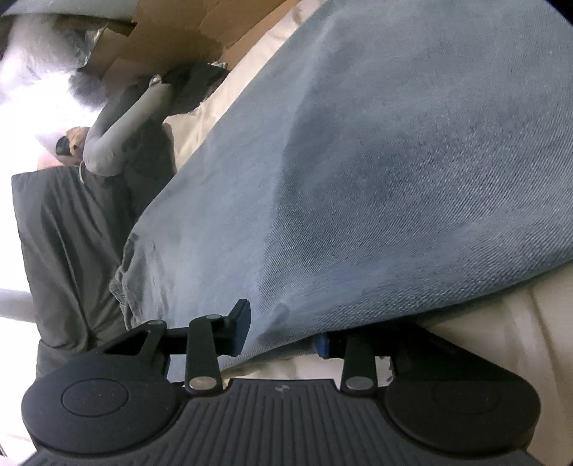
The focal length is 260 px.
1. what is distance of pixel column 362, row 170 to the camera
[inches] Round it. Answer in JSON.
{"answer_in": 5}
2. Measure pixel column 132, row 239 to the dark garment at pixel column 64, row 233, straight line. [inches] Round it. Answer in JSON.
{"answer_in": 9}
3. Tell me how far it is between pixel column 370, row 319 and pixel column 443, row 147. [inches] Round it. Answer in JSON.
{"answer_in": 3}
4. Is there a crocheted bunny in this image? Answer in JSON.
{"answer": false}
